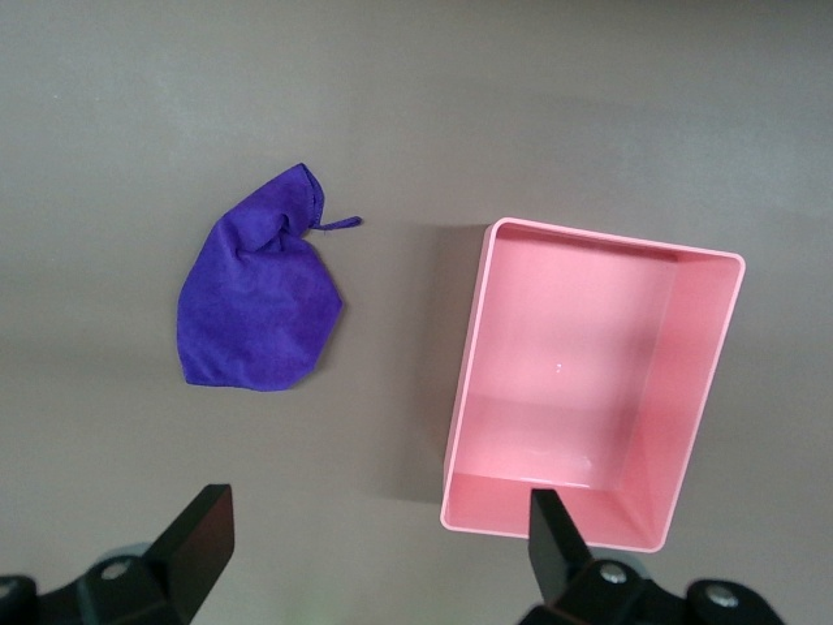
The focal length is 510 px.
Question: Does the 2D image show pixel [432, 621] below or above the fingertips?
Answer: below

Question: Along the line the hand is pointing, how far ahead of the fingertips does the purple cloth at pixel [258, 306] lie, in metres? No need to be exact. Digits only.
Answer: 0.39

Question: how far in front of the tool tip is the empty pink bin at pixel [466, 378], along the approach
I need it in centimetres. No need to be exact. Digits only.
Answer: 32

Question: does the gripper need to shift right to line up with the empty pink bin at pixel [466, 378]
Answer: yes

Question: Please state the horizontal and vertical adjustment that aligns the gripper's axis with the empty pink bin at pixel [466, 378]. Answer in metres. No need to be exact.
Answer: right 0.06 and down 0.04

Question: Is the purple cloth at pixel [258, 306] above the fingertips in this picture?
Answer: yes

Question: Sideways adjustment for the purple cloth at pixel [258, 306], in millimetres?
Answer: left 162

